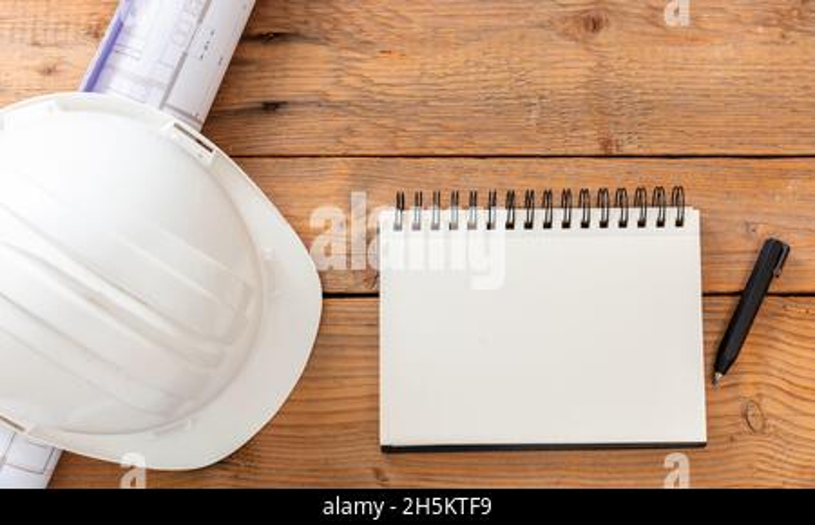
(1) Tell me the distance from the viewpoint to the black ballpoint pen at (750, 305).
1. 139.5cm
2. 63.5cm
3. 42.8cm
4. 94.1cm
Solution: 4. 94.1cm
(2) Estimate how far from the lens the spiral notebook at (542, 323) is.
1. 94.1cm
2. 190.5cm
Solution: 1. 94.1cm
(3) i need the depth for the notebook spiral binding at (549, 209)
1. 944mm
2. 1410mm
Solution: 1. 944mm
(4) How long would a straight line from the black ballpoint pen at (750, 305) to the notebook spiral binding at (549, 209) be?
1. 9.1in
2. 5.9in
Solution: 2. 5.9in
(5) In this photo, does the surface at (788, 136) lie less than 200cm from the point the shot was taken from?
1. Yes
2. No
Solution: 1. Yes
